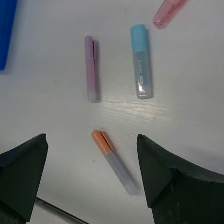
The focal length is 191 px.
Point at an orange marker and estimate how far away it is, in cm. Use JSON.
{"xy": [113, 160], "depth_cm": 30.3}
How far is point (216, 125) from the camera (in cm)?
25.9
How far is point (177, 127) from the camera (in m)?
0.28
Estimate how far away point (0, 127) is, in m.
0.45
